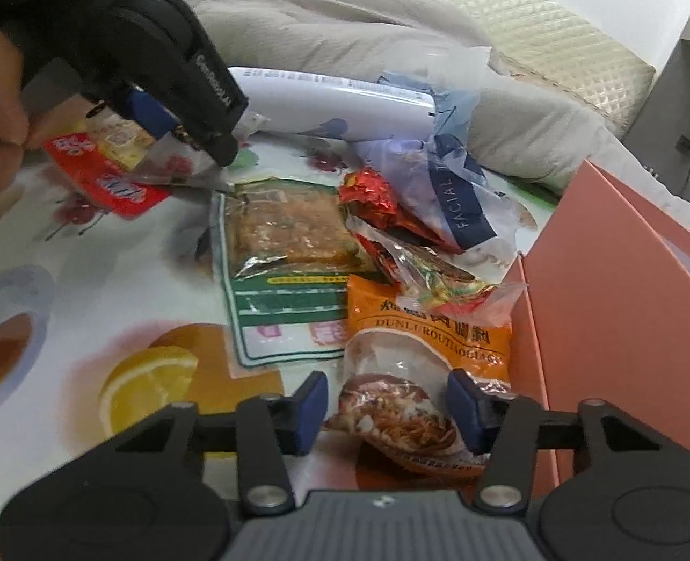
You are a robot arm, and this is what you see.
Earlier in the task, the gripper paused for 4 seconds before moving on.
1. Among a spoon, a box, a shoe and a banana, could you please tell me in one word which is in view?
Box
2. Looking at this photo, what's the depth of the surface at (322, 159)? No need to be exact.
35 cm
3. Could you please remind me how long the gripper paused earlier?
The gripper paused for 4 seconds.
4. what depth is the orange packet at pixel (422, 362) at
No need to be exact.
15 cm
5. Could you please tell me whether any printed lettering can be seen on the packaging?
Yes, there is printed lettering on some of the packaging.
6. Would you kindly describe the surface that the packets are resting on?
The packets are resting on a light surface printed with fruit pictures.
